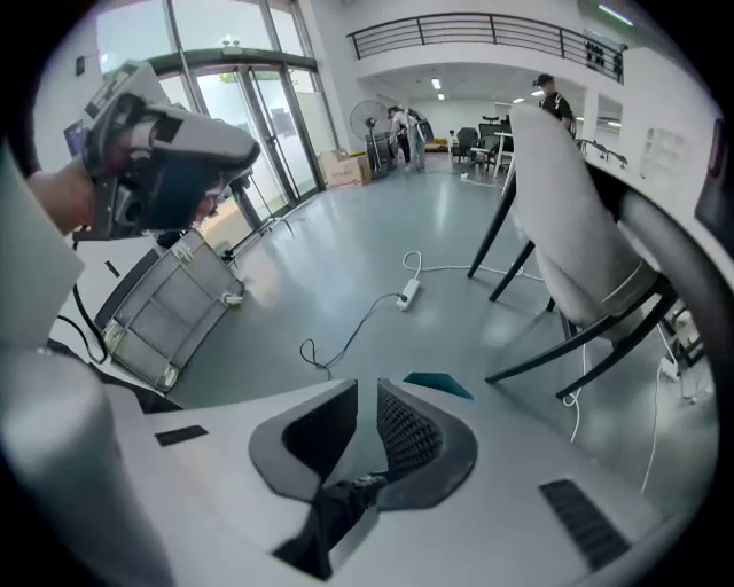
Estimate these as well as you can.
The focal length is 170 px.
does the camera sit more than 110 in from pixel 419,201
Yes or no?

No.

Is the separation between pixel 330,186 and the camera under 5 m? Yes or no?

Yes.

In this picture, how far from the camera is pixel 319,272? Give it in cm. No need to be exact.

124 cm.

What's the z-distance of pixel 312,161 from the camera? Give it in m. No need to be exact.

2.53 m.

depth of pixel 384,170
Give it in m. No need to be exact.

3.25 m.

